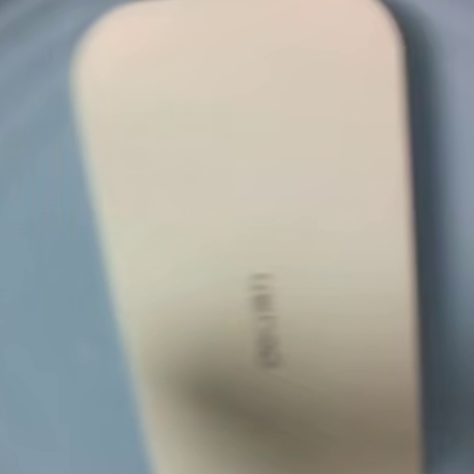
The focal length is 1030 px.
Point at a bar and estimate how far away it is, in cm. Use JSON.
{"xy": [258, 251], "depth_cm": 20.7}
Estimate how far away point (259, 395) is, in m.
0.225
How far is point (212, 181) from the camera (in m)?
0.201
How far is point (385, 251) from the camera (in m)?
0.205
